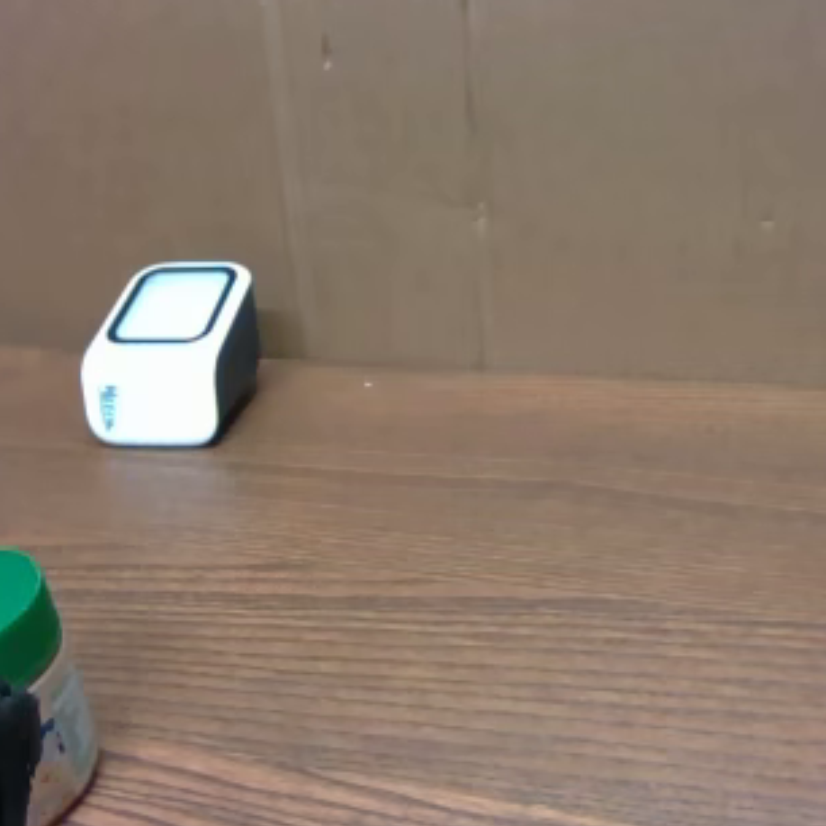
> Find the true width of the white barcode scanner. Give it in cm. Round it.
11
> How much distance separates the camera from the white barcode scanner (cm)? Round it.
55
